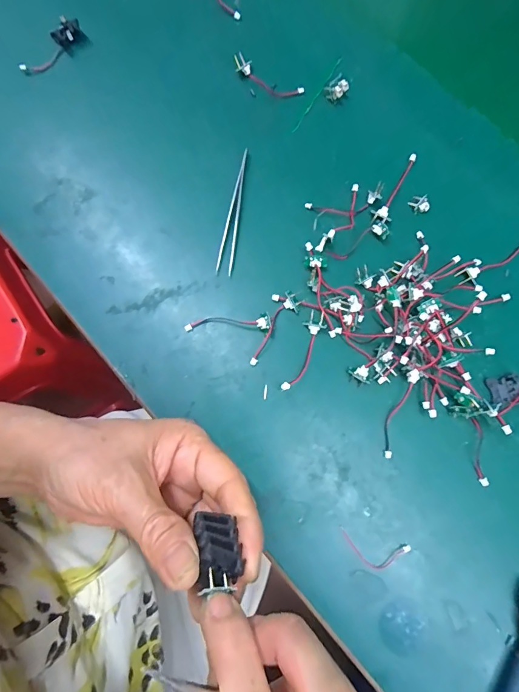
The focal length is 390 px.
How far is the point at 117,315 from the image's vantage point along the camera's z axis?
0.936 ft

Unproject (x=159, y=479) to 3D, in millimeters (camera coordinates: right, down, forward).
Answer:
(-54, 72, 211)

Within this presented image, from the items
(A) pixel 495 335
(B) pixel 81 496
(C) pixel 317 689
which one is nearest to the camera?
(C) pixel 317 689

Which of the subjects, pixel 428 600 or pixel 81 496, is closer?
pixel 81 496

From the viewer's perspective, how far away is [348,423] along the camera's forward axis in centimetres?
26.2

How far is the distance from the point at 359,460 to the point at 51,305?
1087 mm

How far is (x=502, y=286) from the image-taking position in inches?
11.27

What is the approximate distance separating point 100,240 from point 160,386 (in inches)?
4.90

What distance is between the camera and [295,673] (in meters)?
0.140

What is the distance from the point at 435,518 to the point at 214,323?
19.6 cm

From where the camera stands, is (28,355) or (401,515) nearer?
(401,515)

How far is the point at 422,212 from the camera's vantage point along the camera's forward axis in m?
0.300

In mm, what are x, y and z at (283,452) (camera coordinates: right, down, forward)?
(16, 71, 260)

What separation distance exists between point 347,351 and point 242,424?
0.291ft

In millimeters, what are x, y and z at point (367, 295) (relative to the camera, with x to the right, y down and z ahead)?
(77, -36, 280)

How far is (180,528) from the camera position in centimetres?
18.2

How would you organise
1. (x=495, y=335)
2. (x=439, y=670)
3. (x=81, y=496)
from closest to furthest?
(x=81, y=496), (x=439, y=670), (x=495, y=335)

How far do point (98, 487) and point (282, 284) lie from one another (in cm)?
17.4

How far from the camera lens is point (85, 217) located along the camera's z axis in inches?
11.98

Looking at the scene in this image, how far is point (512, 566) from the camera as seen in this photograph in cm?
24.4

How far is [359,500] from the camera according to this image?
0.253 meters

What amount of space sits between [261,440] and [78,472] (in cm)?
11.4

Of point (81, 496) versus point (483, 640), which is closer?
point (81, 496)
